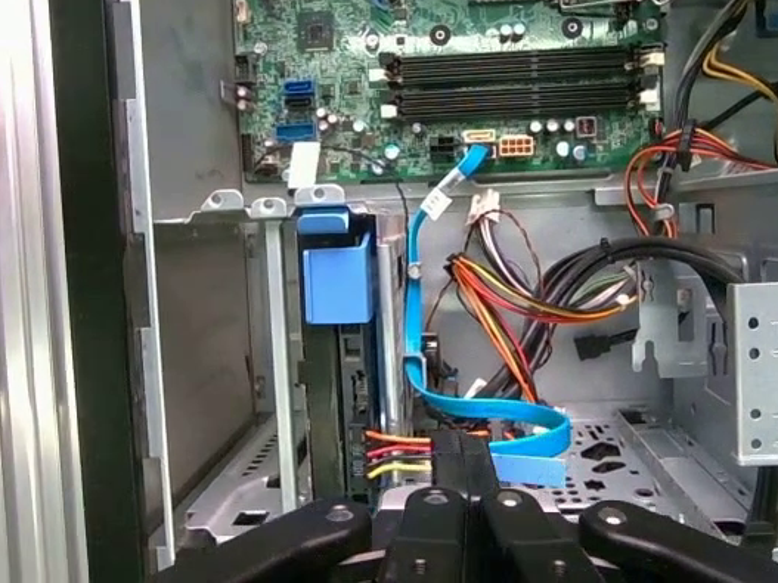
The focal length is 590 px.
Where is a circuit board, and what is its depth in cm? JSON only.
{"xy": [405, 37], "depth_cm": 33.8}
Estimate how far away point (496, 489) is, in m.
0.124
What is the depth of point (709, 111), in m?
0.340
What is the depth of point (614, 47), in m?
0.326
